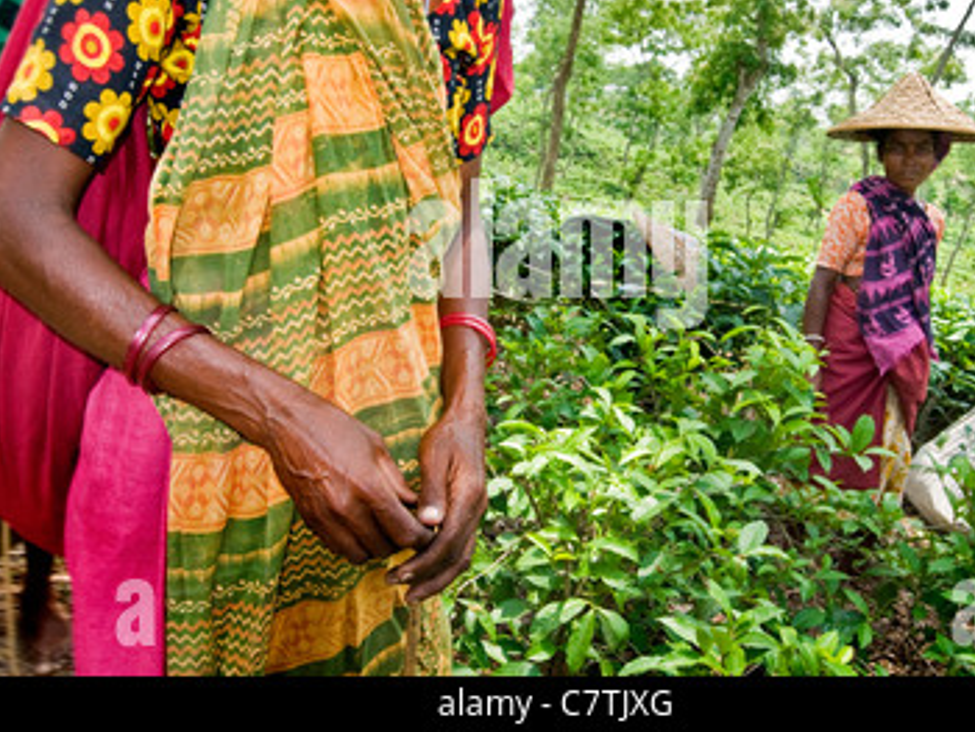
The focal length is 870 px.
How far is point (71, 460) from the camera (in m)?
0.911
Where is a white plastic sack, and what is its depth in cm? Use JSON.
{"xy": [951, 446], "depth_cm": 298.9}
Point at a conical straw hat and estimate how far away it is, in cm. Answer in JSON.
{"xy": [912, 115], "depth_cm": 251.6}
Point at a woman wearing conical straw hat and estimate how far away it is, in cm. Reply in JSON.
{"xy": [881, 279], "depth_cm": 238.7}
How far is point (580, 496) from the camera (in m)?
1.361
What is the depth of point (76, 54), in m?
0.822
